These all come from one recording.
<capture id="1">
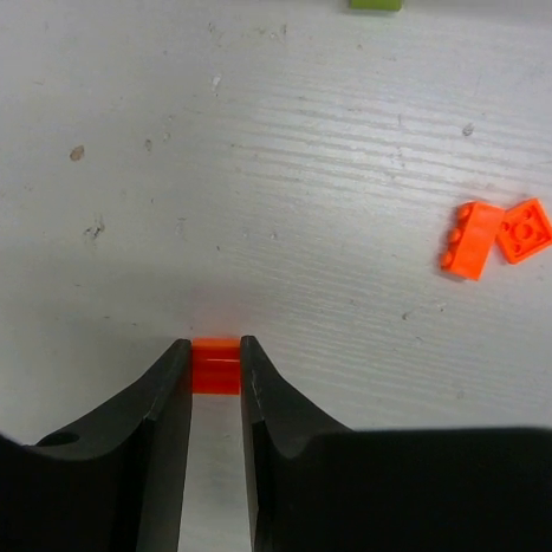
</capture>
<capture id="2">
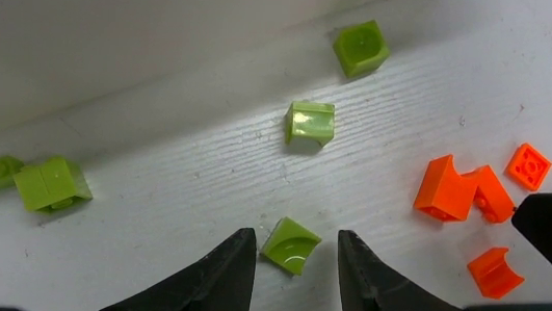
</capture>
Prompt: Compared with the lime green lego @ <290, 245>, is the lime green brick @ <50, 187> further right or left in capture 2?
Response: left

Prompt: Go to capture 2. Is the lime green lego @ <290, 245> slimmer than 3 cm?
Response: yep

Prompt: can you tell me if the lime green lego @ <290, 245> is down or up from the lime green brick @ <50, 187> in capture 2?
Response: down

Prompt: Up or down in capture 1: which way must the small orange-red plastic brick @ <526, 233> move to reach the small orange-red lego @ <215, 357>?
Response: down

